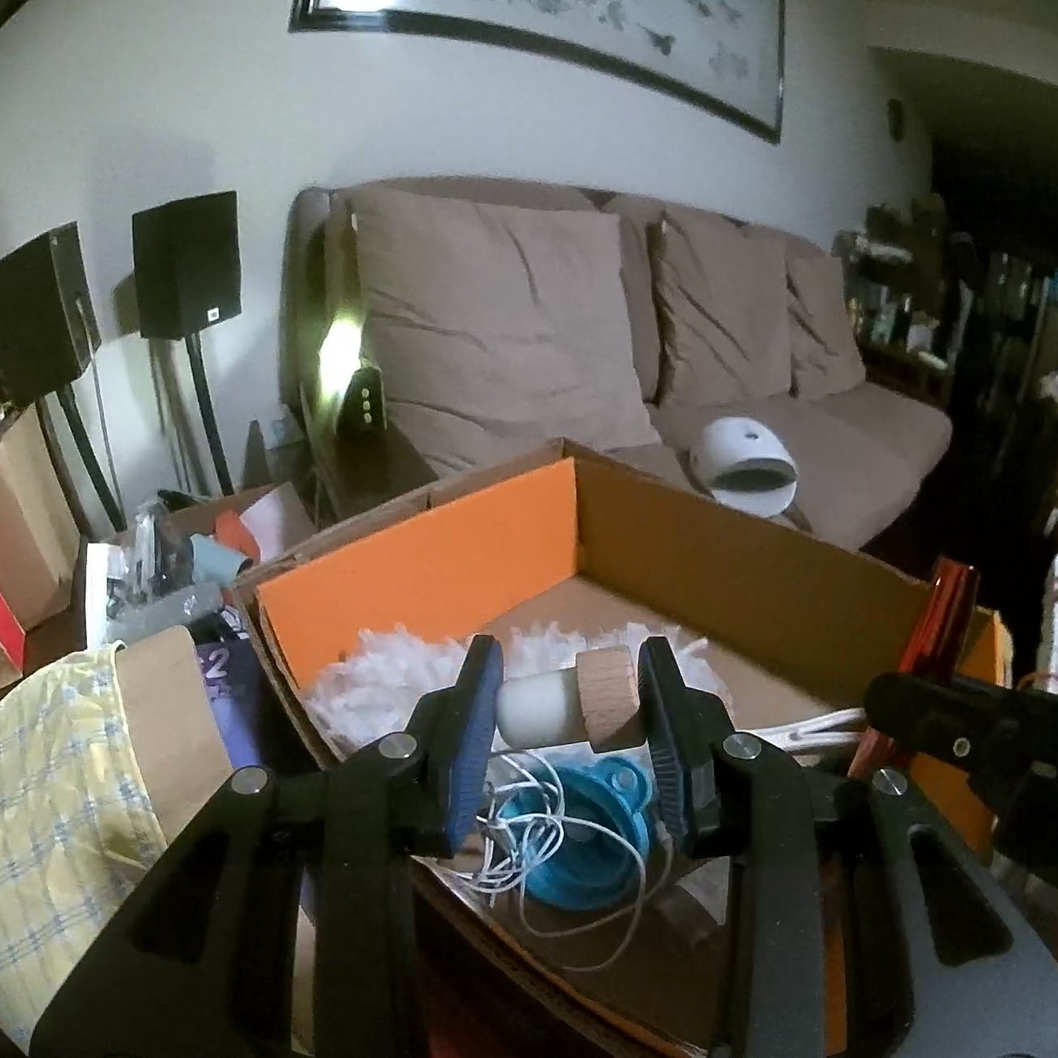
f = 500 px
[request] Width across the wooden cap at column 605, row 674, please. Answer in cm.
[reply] around 1.2 centimeters
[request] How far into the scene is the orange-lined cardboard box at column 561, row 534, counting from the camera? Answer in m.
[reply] around 0.367 meters
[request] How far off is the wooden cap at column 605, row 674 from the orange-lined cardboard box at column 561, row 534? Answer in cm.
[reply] around 26.7 centimeters
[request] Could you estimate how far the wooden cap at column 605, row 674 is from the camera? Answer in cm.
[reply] around 10.2 centimeters
